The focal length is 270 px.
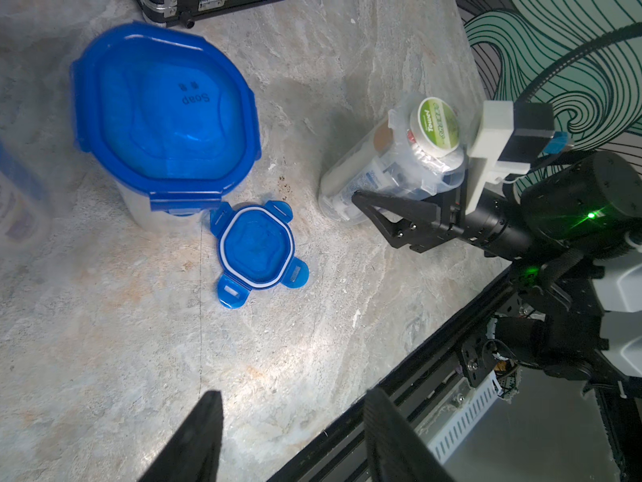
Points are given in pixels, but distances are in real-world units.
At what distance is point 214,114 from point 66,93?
0.628 ft

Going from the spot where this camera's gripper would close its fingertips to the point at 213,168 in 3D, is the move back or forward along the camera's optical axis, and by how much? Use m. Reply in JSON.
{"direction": "forward", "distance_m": 0.042}

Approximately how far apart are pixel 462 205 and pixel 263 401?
0.266 metres

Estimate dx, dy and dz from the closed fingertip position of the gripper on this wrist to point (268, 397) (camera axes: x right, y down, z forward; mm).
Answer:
(-45, 101, 181)

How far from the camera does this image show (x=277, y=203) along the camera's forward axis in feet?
1.000

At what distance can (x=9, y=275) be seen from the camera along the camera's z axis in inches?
7.13

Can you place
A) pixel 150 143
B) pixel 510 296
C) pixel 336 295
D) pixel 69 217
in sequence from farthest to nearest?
pixel 510 296 > pixel 336 295 > pixel 69 217 > pixel 150 143

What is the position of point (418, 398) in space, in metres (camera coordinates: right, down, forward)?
(0.131, 0.203, 0.384)

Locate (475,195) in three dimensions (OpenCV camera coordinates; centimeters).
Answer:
(13.5, -3.8, 25.8)

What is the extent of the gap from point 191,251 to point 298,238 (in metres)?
0.119

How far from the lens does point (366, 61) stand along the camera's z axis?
1.374ft

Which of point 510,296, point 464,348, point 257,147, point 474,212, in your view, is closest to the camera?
point 257,147

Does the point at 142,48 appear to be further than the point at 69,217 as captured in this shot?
No

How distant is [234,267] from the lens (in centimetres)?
26.9

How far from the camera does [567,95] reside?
584 mm

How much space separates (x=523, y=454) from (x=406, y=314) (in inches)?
13.53

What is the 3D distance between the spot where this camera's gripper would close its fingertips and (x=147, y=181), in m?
0.109

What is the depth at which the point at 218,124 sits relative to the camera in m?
0.140

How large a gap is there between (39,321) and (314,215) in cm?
27.1

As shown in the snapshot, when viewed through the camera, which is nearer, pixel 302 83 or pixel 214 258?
pixel 214 258

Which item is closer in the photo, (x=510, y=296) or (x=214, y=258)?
(x=214, y=258)

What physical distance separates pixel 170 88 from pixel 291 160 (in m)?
0.203

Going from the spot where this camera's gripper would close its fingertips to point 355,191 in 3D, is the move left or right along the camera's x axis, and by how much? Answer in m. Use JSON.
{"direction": "right", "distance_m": 0.045}

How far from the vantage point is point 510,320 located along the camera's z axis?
0.465 metres

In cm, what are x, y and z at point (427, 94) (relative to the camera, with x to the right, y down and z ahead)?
(18.0, -23.6, 49.2)

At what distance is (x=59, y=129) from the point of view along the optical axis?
0.209 m

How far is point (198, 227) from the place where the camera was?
0.260 metres
